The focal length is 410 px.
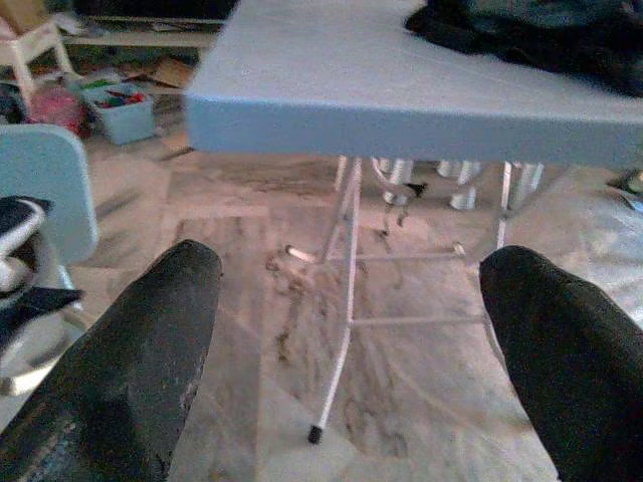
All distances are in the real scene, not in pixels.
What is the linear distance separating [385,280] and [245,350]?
0.47 metres

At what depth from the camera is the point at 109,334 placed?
0.205 ft

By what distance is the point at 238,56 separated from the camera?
1.184 feet

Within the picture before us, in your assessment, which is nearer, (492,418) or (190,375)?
(190,375)

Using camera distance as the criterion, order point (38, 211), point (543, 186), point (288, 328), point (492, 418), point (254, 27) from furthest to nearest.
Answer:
1. point (288, 328)
2. point (492, 418)
3. point (543, 186)
4. point (254, 27)
5. point (38, 211)

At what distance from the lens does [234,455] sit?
2.759 ft

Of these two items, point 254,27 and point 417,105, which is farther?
point 254,27

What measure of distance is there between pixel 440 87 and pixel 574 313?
30.5 cm

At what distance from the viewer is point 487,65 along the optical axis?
1.293 ft

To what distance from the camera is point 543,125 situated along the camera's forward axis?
315 mm

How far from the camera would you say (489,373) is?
1.02 meters

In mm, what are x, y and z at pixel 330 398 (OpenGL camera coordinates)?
(18, -353, -888)

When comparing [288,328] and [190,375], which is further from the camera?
[288,328]

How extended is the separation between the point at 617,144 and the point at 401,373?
2.596 ft

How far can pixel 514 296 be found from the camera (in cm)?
8.7

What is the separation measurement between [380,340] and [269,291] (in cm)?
34.6

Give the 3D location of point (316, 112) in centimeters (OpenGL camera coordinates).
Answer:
(-0.3, 9.0, -29.8)

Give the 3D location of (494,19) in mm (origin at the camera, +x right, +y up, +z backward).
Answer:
(194, 244, -456)

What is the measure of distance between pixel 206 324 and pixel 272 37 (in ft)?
1.33

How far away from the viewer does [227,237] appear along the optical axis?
1365 millimetres

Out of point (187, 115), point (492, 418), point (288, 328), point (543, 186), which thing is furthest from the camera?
point (288, 328)

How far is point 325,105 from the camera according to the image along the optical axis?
29.6 cm

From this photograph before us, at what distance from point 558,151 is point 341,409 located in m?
0.77
